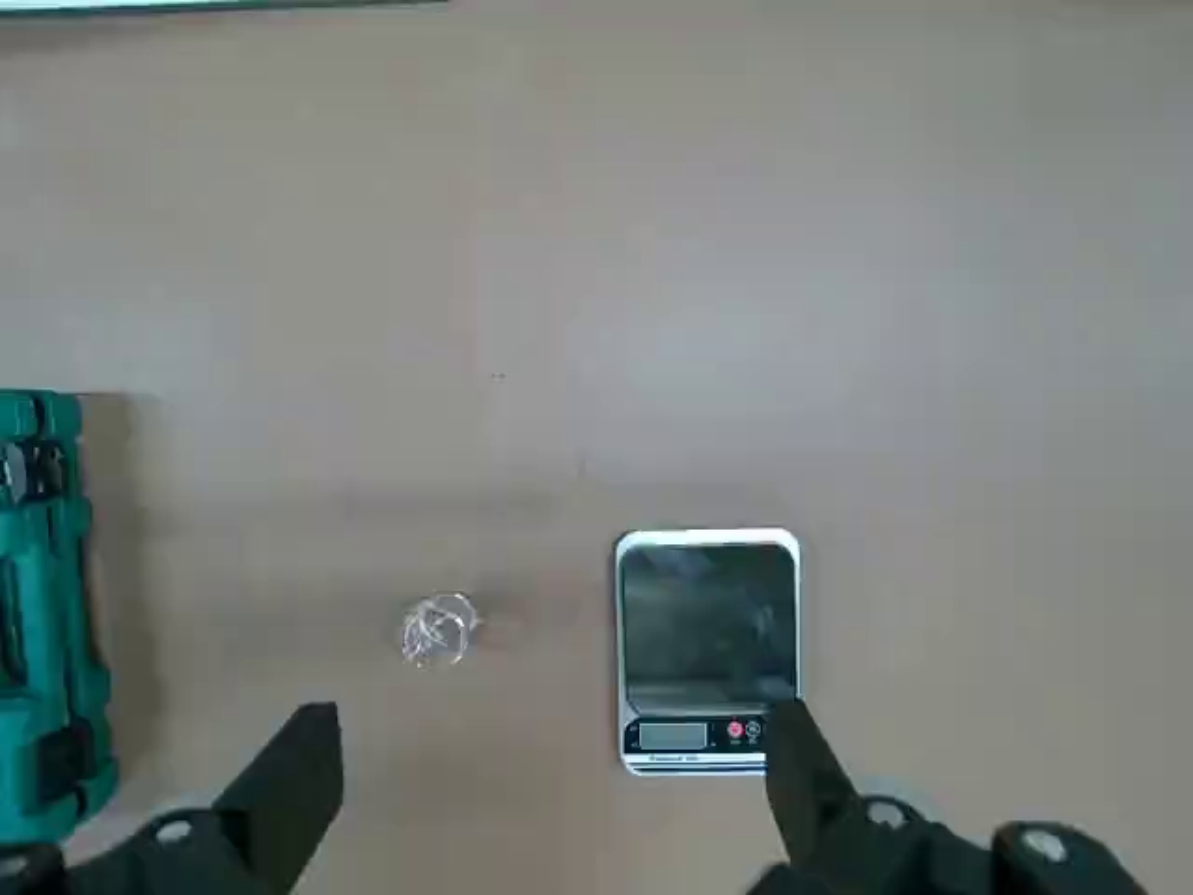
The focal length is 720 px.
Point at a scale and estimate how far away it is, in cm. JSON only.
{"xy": [705, 597], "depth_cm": 57.0}
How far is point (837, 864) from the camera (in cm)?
8.6
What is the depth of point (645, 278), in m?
0.585
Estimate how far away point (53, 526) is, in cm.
56.0
